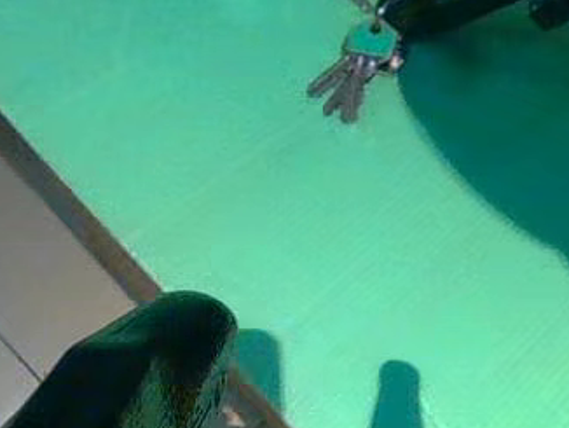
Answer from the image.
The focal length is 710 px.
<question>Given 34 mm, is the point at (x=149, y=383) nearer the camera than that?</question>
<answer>No.</answer>
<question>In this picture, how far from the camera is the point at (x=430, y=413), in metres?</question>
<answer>0.235 m.</answer>
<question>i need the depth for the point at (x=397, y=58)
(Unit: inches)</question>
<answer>11.9 in.</answer>
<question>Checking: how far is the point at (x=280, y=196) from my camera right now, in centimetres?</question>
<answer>27.1 cm.</answer>
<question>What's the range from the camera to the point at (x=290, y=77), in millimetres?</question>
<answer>298 mm.</answer>
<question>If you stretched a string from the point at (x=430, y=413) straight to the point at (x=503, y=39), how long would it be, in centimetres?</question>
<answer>17.3 cm.</answer>
